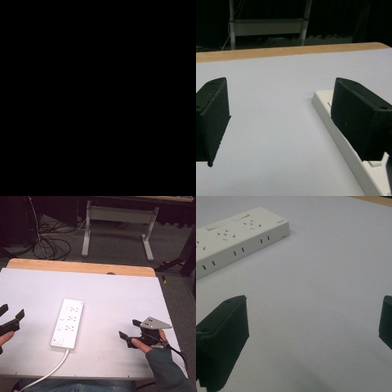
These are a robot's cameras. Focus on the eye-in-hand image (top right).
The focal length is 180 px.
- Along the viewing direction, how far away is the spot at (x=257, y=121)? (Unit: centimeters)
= 27.6
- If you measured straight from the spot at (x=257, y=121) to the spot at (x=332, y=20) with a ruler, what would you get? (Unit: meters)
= 2.538
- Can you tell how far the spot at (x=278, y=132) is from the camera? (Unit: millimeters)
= 265
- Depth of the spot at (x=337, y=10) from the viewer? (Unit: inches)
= 95.6
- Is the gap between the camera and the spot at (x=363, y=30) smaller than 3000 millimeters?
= yes
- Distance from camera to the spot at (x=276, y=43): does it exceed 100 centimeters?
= yes
